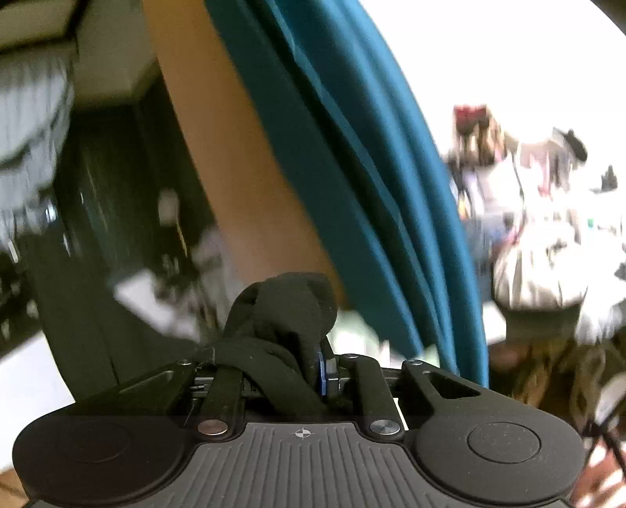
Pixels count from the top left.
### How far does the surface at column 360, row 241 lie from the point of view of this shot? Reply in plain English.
Relative to the camera, the surface at column 360, row 241 sits at a depth of 33 centimetres.

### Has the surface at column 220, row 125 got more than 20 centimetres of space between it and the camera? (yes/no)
yes

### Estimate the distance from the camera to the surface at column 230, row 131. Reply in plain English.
The range from the camera to the surface at column 230, row 131 is 39 centimetres.

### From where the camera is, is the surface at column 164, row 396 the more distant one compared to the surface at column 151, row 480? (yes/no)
yes

